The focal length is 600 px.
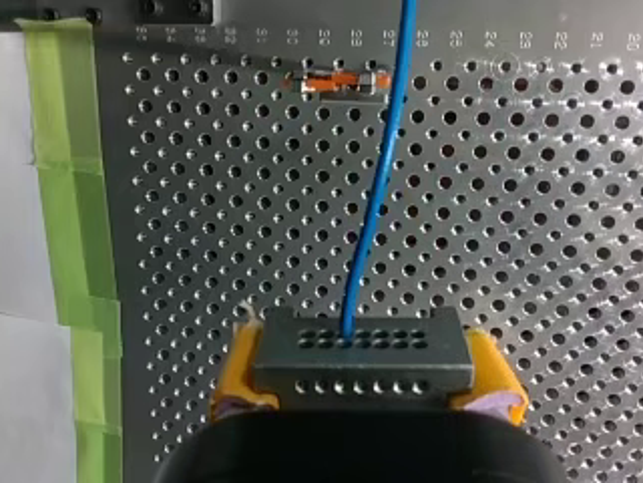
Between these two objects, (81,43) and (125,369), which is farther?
(125,369)

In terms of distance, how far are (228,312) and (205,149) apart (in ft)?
0.38

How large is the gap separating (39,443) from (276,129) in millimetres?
333

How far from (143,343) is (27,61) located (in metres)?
0.21

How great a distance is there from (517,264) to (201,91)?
0.767ft

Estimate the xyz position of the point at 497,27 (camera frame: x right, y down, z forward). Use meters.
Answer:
(0.103, -0.125, 0.353)

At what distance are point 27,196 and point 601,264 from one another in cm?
39.7

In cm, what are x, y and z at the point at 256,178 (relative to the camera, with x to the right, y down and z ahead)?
(-4.3, -4.2, 40.8)

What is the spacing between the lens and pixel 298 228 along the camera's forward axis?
1.346 feet

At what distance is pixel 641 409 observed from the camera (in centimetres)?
39.2

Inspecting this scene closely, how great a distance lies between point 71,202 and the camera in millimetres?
442

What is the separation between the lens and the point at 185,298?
1.451 feet

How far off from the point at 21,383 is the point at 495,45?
1.431 ft

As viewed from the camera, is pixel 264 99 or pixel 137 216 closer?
pixel 264 99

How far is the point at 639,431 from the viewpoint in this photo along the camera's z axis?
0.40m

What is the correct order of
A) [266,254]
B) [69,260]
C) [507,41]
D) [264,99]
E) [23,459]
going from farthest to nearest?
[23,459]
[69,260]
[266,254]
[264,99]
[507,41]

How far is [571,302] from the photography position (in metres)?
0.38

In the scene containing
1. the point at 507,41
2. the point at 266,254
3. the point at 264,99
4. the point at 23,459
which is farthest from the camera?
the point at 23,459

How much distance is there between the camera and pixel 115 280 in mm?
451

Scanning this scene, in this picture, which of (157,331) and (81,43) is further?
(157,331)

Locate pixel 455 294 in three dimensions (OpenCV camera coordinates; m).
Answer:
(0.089, 0.036, 0.399)

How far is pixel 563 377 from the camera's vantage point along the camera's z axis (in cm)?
39.7

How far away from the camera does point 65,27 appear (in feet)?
1.34
